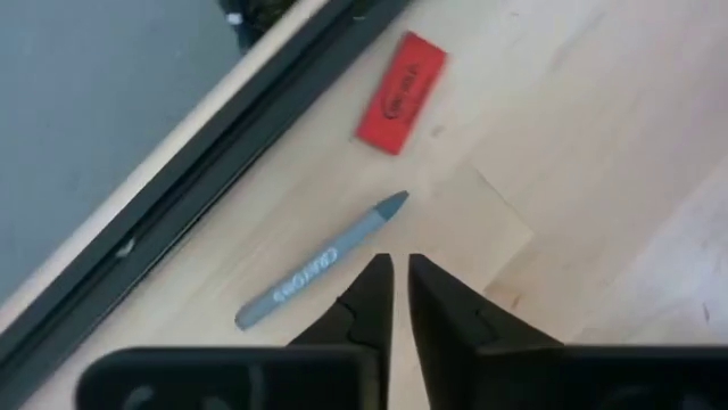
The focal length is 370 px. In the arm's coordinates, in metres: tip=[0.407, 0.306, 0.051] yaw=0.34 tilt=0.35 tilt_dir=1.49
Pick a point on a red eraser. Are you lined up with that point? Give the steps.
Red eraser: pixel (400, 92)
Where the gripper would land: (375, 250)
Offset right in the picture ≈ 0.010 m
Offset up in the picture ≈ 0.064 m
Picture right, in the arm's axes = (cos(yaw), sin(yaw)) = (cos(0.34), sin(0.34)) = (0.943, 0.333)
Picture up, in the arm's axes = (-sin(yaw), cos(yaw)) = (-0.333, 0.943)
Move = offset right × picture right + offset up × picture up = 0.010 × (0.943, 0.333) + 0.064 × (-0.333, 0.943) = (-0.012, 0.064) m
New position = tip + move = (0.407, 0.306) + (-0.012, 0.064) = (0.395, 0.370) m
Distance to move = √((-0.012)² + 0.064²) = 0.065 m
Lined up (within 0.02 m)? 0.065 ≥ 0.02, so no
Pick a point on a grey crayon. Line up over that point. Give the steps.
Grey crayon: pixel (322, 261)
Where the gripper would land: (375, 250)
Offset right in the picture ≈ -0.022 m
Offset up in the picture ≈ -0.005 m
Picture right, in the arm's axes = (cos(yaw), sin(yaw)) = (cos(0.34), sin(0.34)) = (0.943, 0.333)
Picture up, in the arm's axes = (-sin(yaw), cos(yaw)) = (-0.333, 0.943)
Move = offset right × picture right + offset up × picture up = -0.022 × (0.943, 0.333) + (-0.005) × (-0.333, 0.943) = (-0.019, -0.012) m
New position = tip + move = (0.407, 0.306) + (-0.019, -0.012) = (0.388, 0.294) m
Distance to move = √((-0.019)² + (-0.012)²) = 0.022 m
Lined up to begin with (within 0.02 m)? 0.022 ≥ 0.02, so no
